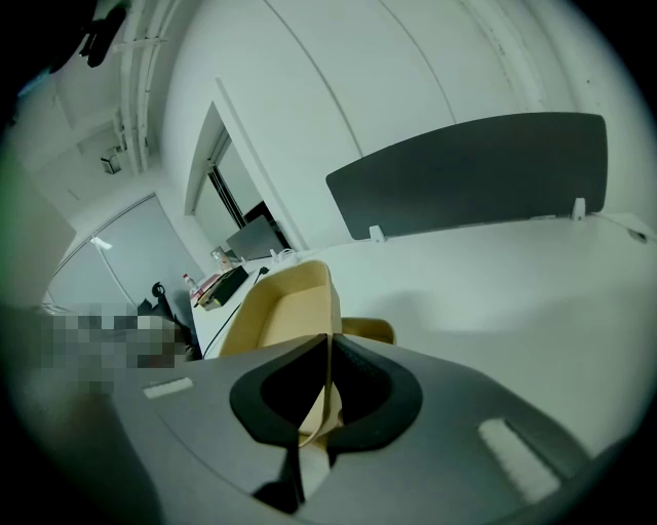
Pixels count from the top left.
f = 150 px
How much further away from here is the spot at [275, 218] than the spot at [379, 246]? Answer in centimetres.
34.4 cm.
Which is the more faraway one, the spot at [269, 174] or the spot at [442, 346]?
The spot at [269, 174].
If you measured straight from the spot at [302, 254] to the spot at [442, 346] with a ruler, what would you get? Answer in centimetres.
63.7 cm.
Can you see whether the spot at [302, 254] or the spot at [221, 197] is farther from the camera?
The spot at [221, 197].
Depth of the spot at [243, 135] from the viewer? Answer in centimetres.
58.2 cm.
